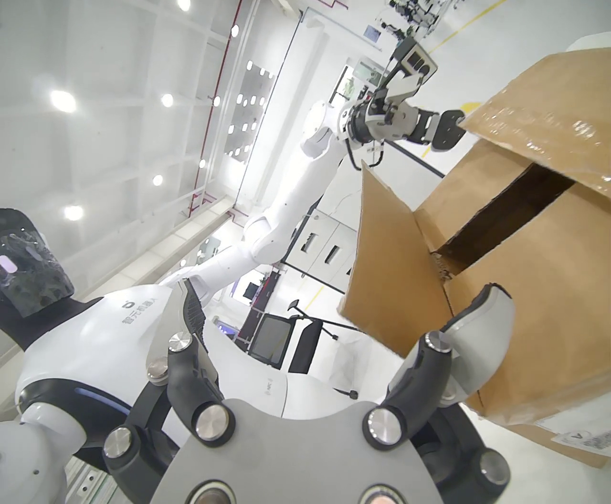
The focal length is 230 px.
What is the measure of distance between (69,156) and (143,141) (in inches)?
44.08

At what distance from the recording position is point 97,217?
3722 mm

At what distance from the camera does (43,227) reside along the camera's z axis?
302.3 cm

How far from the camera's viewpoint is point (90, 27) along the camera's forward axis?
2.333 metres

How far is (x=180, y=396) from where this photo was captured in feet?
0.218

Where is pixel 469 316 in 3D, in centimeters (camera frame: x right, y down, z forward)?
(5.6, 2.1, 7.7)

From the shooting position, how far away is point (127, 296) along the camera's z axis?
42.4cm

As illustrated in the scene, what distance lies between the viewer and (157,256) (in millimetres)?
4820

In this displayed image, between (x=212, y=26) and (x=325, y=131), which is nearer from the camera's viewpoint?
(x=325, y=131)

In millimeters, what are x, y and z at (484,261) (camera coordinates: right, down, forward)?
(144, 6, 180)

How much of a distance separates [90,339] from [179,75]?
4904 mm

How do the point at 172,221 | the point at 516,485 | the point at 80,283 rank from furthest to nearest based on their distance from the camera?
the point at 172,221, the point at 80,283, the point at 516,485

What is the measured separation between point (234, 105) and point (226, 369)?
5910 mm

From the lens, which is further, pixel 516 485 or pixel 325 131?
pixel 325 131

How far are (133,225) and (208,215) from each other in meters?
1.681

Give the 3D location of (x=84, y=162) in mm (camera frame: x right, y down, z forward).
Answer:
(-3099, -1298, 3135)

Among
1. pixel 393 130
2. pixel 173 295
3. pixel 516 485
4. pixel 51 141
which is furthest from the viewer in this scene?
pixel 51 141

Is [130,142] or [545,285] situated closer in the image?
[545,285]

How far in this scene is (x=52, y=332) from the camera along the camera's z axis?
356mm

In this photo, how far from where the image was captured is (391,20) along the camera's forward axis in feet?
12.675

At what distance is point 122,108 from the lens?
320.9cm

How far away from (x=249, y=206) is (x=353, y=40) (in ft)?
14.541

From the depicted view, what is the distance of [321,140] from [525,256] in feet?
1.259
